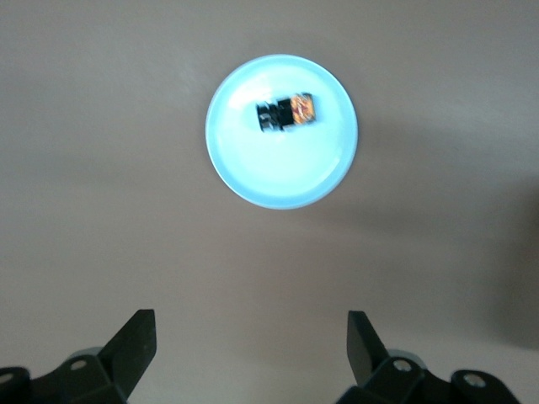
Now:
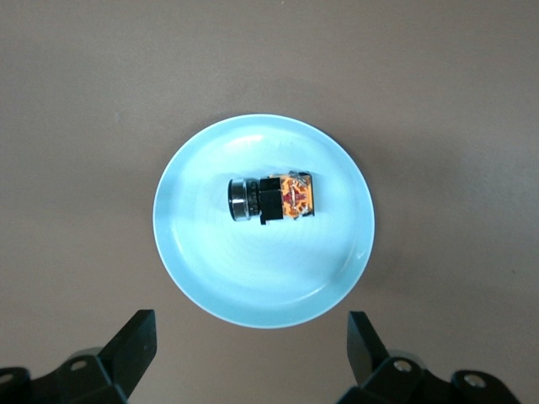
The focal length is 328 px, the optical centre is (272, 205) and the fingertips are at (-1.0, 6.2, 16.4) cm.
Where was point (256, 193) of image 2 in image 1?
[275, 110]
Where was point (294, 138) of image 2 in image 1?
[297, 71]
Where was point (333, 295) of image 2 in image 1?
[330, 180]
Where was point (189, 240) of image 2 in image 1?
[231, 150]
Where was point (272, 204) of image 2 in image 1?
[287, 116]
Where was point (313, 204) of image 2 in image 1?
[314, 113]
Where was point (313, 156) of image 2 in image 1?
[311, 83]
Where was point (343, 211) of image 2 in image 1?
[334, 119]
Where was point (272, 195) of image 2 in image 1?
[286, 110]
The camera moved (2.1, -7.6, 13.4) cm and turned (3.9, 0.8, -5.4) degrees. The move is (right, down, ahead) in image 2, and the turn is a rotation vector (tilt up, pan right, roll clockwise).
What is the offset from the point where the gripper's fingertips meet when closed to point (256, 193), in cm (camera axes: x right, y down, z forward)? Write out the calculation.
In image 1: (275, 110)
Lens distortion: small
Corrected for the turn = (275, 110) rotated by (-3.9, -0.8, 5.4) degrees = (278, 134)
Disparity in y = 134 - 193 = -59 px
Pixels from centre = 134 - 205 = -71 px
Depth = (focal length × move down - pixels from centre × move ahead) / disparity = (328 × (-7.6) - (-71) × 13.4) / (-59) = (-2492.8 - (-951.4)) / (-59) = -1541.4 / (-59) = 26.1 cm
Right of the camera = (x - centre x) × depth / focal length = (256 - 272) × 26.1 / 328 = -1.3 cm
Down from the camera = (y - centre y) × depth / focal length = (193 - 205) × 26.1 / 328 = -1.0 cm
From the fingertips = (right, down, depth) - fingertips = (-1.3, -1.0, 26.1) - (-1.0, 6.2, 16.4) = (-0.3, -7.2, 9.7) cm
Would closing now pinch that exact spot? no
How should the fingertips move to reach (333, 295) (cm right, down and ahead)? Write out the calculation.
In image 1: (330, 180)
Lens distortion: small
Corrected for the turn = (330, 180) rotated by (-3.9, -0.8, 5.4) degrees = (326, 208)
Disparity in y = 208 - 295 = -87 px
Pixels from centre = 208 - 205 = 3 px
Depth = (focal length × move down - pixels from centre × move ahead) / disparity = (328 × (-7.6) - 3 × 13.4) / (-87) = (-2492.8 - 40.2) / (-87) = -2533 / (-87) = 29.1 cm
Right of the camera = (x - centre x) × depth / focal length = (333 - 272) × 29.1 / 328 = 5.4 cm
Down from the camera = (y - centre y) × depth / focal length = (295 - 205) × 29.1 / 328 = 8.0 cm
From the fingertips = (right, down, depth) - fingertips = (5.4, 8.0, 29.1) - (-1.0, 6.2, 16.4) = (6.4, 1.8, 12.7) cm
Would closing now pinch that exact spot? no
